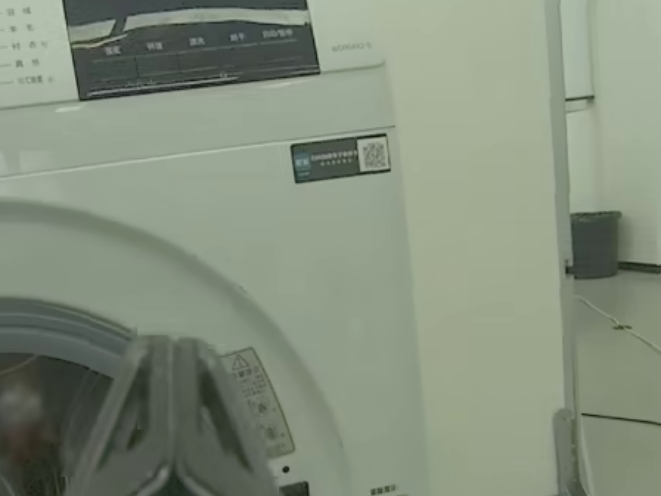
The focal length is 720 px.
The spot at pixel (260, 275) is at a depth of 45.2 cm.
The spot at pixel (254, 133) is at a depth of 44.8 cm.
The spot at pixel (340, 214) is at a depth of 47.0 cm.
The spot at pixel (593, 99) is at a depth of 362.4 cm.
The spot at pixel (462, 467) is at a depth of 124.4 cm.
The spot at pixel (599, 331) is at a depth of 266.5 cm.
